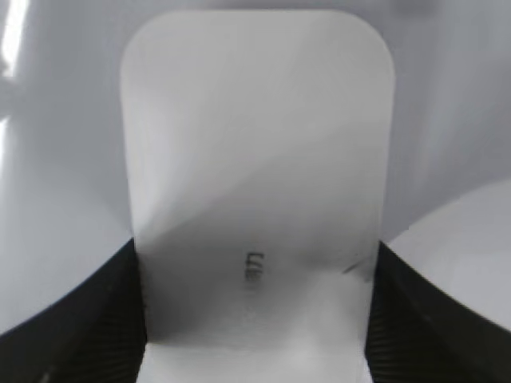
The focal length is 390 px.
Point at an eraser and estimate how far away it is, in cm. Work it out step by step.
Position in the image: (256, 143)
Opposite edges: (130, 196), (383, 196)
Span in pixels = 383 − 130 = 253 px
True span ≈ 6.1 cm
Depth = focal length × true span ÷ span in pixels = 390 × 6.1 ÷ 253 = 9.4 cm
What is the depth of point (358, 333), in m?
0.103
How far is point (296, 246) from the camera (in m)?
0.096
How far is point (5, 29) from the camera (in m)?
0.105
